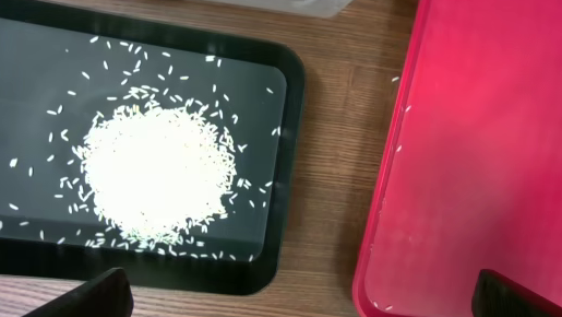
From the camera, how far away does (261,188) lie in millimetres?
296

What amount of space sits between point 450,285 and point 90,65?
1.183 ft

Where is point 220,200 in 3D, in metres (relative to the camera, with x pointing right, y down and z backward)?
(-0.049, 0.035, -0.295)

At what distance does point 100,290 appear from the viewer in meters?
0.085

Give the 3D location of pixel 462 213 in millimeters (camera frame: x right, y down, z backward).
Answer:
(166, 51, -313)

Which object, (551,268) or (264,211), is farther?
(551,268)

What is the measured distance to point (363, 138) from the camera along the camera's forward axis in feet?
0.986

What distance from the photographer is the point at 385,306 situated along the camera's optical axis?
12.53 inches

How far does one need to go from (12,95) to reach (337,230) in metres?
0.275

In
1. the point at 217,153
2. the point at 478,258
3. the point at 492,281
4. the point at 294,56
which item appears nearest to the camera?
the point at 492,281

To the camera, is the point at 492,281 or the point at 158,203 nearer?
the point at 492,281

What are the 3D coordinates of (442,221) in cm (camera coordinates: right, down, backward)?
(14.7, 5.7, -31.3)

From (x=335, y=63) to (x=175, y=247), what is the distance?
20.2 centimetres

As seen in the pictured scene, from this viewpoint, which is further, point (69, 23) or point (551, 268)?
point (551, 268)

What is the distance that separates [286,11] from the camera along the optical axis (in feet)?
0.922

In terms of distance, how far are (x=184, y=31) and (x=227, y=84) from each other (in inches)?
1.93

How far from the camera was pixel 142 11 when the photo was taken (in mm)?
278

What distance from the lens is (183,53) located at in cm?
28.0

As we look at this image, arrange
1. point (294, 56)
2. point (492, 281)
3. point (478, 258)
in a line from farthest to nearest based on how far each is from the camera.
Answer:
1. point (478, 258)
2. point (294, 56)
3. point (492, 281)

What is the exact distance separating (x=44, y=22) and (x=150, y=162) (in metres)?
0.124

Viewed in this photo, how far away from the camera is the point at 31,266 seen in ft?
0.913

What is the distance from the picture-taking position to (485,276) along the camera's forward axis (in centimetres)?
8.8

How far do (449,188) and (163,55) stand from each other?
0.874 ft
